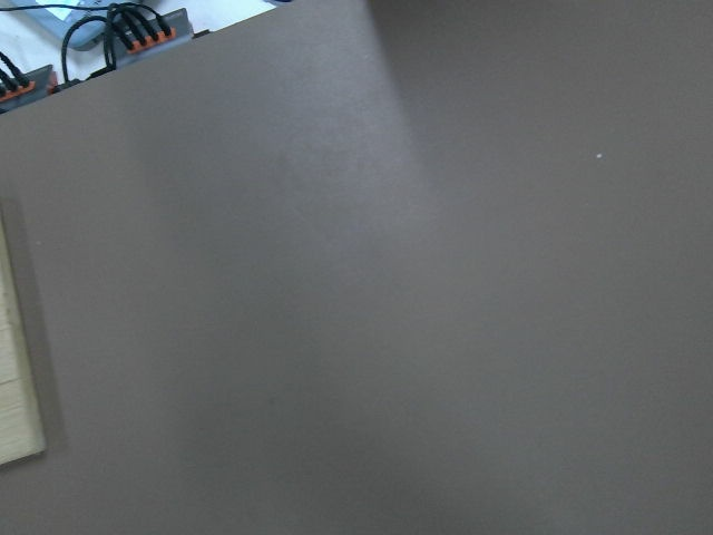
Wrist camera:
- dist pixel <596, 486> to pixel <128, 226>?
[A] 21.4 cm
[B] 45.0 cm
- [B] 45.0 cm
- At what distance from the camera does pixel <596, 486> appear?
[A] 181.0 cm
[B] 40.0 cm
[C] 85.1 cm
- [B] 40.0 cm
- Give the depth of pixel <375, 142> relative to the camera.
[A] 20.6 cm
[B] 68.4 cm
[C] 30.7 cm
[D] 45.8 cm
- [D] 45.8 cm
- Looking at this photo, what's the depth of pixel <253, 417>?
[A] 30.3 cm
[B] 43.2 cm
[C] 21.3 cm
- [B] 43.2 cm
